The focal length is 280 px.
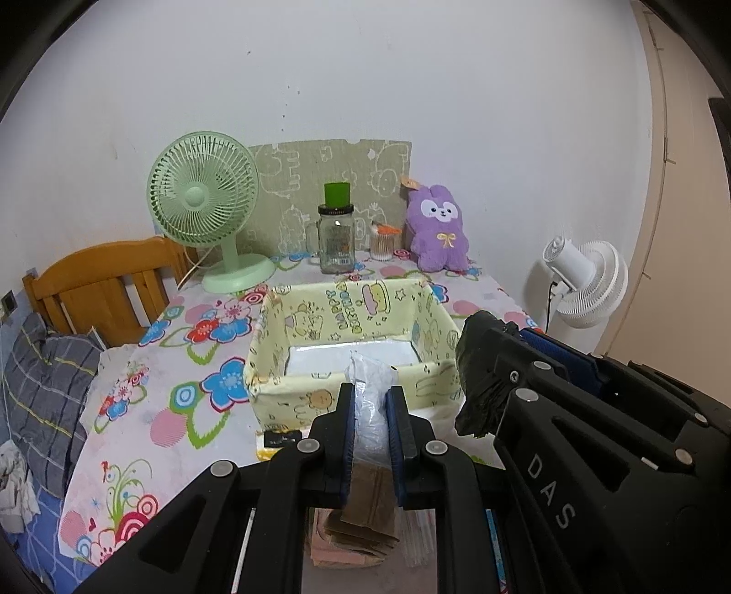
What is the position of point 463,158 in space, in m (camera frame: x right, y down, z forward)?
(0.244, -0.413, 0.607)

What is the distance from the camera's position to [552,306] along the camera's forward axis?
0.71 metres

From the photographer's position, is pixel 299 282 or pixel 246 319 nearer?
pixel 246 319

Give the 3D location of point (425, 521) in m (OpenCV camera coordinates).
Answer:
(0.048, 0.169, 0.189)

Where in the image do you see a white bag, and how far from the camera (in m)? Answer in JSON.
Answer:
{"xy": [371, 407], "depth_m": 0.110}

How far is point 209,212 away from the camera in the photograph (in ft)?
1.29

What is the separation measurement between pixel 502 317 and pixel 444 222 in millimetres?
253

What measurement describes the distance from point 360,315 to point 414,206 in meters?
0.38

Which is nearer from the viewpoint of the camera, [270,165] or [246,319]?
[246,319]

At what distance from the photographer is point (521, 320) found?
451 mm

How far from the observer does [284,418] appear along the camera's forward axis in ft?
0.73

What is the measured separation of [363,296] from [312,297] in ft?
0.20

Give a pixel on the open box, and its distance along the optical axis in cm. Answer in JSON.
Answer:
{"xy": [357, 338], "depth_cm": 36.8}

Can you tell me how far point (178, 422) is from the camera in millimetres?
264

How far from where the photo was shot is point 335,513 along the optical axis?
0.262ft

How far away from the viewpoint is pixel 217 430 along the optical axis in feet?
0.87

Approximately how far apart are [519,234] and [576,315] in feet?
0.98

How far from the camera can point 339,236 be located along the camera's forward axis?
538 mm

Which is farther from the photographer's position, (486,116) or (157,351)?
(486,116)
